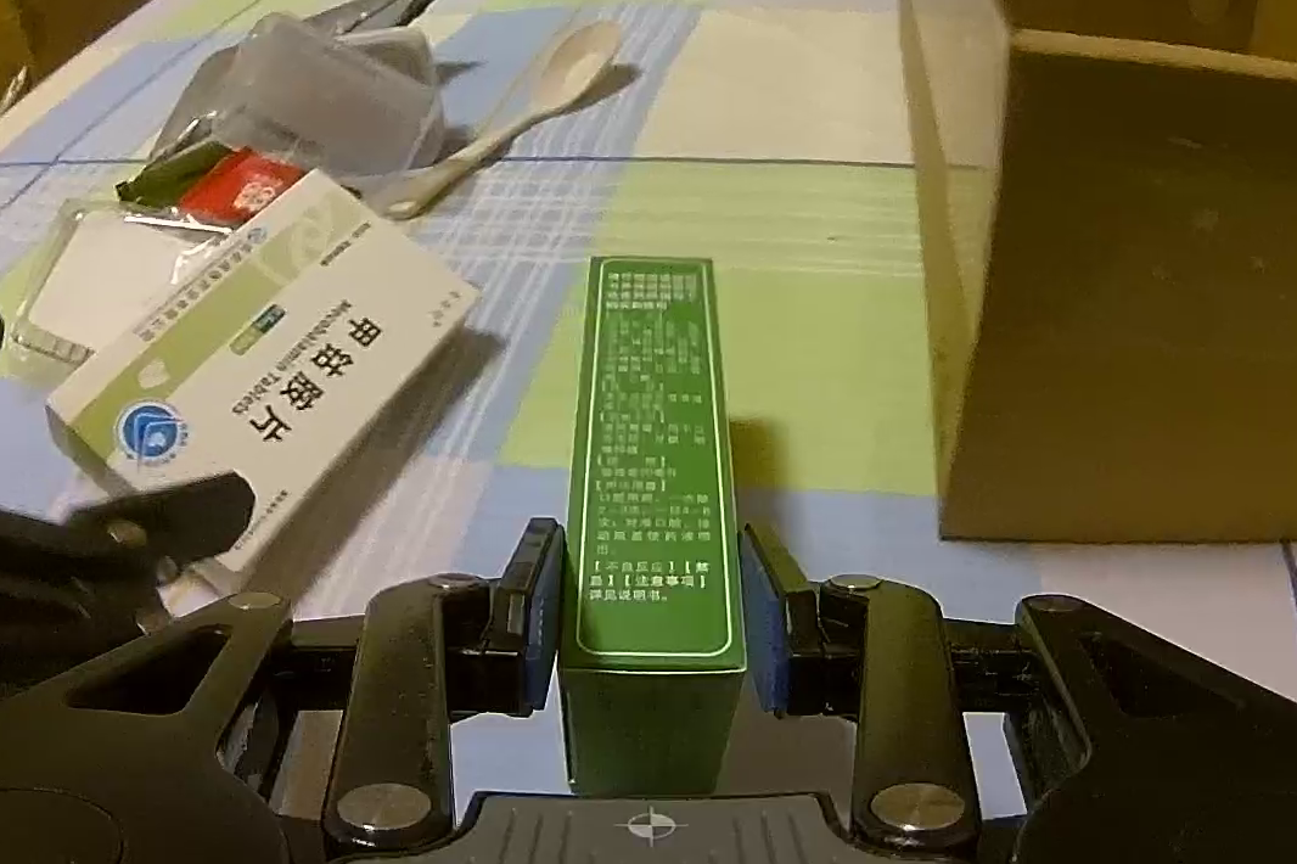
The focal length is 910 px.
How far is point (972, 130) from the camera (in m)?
0.18
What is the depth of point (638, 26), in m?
0.48
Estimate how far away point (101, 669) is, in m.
0.07
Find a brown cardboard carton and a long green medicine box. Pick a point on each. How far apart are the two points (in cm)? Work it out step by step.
Brown cardboard carton: at (1270, 184), depth ≈ 13.4 cm
Long green medicine box: at (655, 645), depth ≈ 11.6 cm
Difference across the image ≈ 13.0 cm
Depth difference = 13.4 - 11.6 = 1.8 cm
Distance = √(difference across the image² + depth difference²) = √(13.0² + 1.8²) = 13.1 cm
